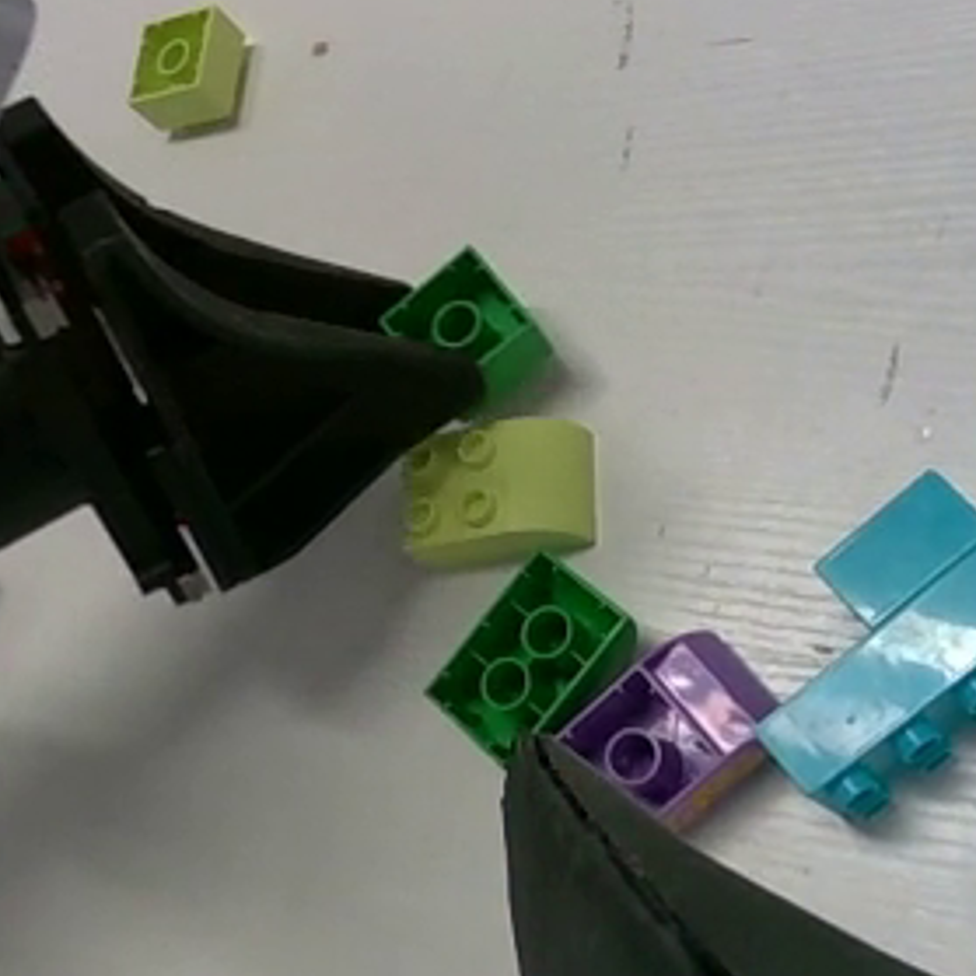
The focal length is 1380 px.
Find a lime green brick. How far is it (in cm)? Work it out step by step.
Pixel: (498, 491)
Endpoints: (407, 493), (592, 493)
Size in the image = 592 − 407 = 185 px
Real size ≈ 4.9 cm
Distance = focal length × real size ÷ size in the image = 1380 × 4.9 ÷ 185 = 36.6 cm
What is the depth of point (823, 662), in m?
0.317
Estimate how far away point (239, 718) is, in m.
0.406
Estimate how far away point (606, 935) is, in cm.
10.3
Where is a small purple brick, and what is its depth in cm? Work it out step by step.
Pixel: (669, 729)
Endpoints: (629, 674), (726, 784)
Size in the image = √((726 − 629)² + (784 − 674)²) = 147 px
Real size ≈ 3.5 cm
Distance = focal length × real size ÷ size in the image = 1380 × 3.5 ÷ 147 = 32.9 cm
